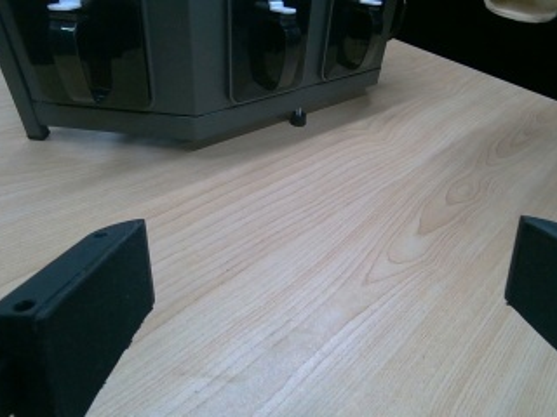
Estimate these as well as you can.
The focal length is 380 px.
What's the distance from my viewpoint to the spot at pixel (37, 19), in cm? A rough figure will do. 30cm
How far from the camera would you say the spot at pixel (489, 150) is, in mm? 479mm
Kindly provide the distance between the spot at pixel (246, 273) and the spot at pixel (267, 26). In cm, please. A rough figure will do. 22cm
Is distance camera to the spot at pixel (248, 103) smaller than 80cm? yes
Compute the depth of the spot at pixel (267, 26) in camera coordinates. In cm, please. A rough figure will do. 34cm
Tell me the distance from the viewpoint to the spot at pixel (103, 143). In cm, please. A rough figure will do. 39cm
